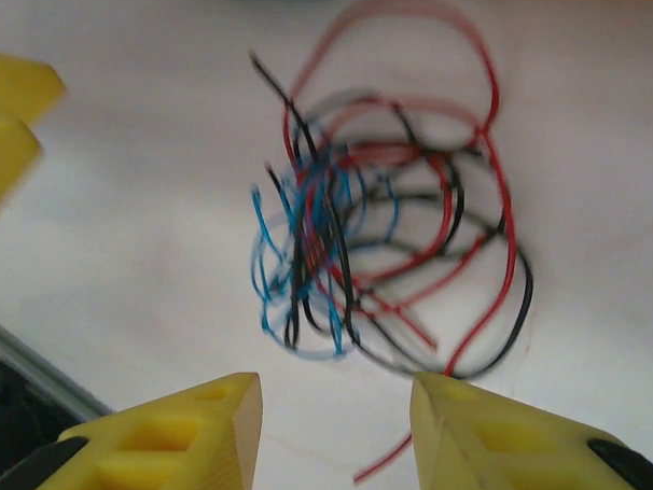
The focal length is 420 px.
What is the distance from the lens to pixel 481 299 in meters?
0.204

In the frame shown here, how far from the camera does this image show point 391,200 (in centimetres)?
22.0

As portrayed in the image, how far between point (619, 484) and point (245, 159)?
0.245m

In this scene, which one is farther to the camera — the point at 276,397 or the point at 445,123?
the point at 276,397

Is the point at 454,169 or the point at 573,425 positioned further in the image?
the point at 454,169

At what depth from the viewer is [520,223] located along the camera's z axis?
0.625 ft

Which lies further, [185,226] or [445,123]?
[185,226]

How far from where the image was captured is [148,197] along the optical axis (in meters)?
0.318

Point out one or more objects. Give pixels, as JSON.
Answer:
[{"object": "strands", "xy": [376, 242]}]

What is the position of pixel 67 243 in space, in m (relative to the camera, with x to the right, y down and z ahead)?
(-0.234, -0.001, 0.383)

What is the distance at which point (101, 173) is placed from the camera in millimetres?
344

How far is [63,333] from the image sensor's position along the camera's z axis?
1.328 feet

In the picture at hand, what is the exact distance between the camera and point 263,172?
10.26 inches

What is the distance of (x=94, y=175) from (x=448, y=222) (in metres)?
0.294

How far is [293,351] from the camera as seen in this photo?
0.265 metres

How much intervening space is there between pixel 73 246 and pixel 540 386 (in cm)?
37.9

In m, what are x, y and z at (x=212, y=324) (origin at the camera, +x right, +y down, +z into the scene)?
(-0.080, 0.056, 0.299)

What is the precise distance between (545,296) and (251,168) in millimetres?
179
